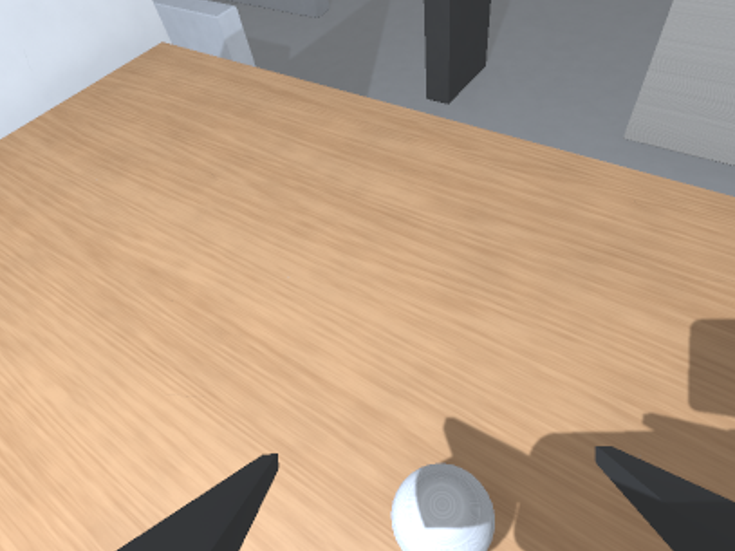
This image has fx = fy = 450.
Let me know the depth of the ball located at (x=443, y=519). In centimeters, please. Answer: ~17.6 centimeters.
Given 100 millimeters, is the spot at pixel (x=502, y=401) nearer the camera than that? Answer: No.
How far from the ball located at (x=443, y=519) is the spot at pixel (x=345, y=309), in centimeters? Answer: ~16.3 centimeters.
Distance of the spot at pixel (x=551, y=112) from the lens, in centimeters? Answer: ~175.0 centimeters.
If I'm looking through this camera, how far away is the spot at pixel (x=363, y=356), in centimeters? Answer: ~28.6 centimeters.
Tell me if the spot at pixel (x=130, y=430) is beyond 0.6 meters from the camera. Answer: No.
